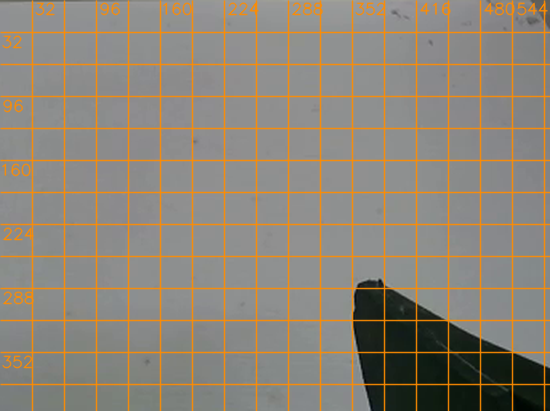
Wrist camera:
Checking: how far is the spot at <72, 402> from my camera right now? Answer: Approximately 0.269 m
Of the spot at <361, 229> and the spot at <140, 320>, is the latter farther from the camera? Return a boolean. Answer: False
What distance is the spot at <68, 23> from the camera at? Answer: Approximately 0.473 m
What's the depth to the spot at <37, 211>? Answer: Approximately 0.342 m
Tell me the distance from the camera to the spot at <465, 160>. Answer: Approximately 0.398 m
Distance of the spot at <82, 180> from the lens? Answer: Approximately 0.363 m
